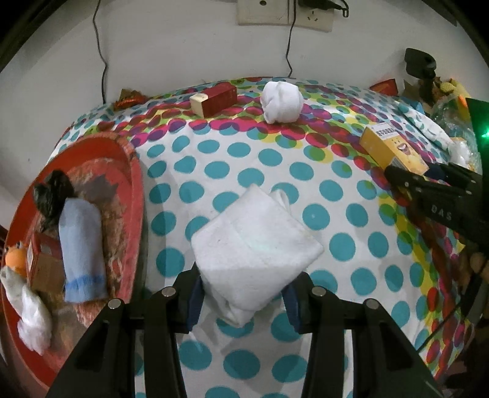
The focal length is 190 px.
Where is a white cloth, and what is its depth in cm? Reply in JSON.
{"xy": [253, 249], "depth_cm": 8.4}
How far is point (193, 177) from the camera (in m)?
0.180
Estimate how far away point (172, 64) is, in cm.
25.6
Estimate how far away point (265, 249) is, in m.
0.083
